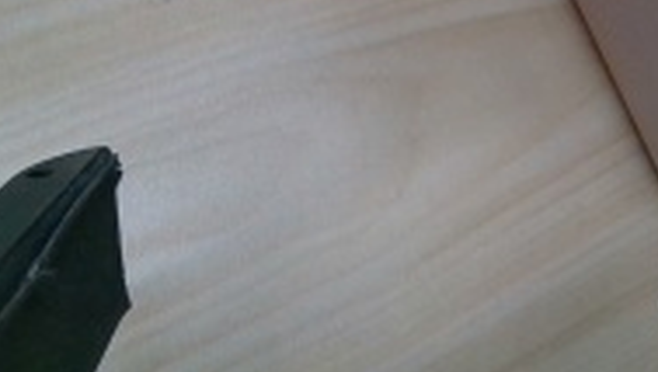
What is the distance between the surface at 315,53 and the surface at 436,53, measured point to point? 1.1 inches
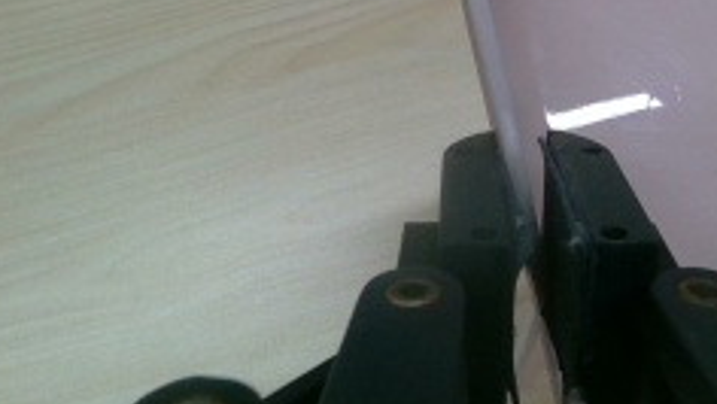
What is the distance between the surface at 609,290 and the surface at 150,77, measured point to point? 9.4 inches
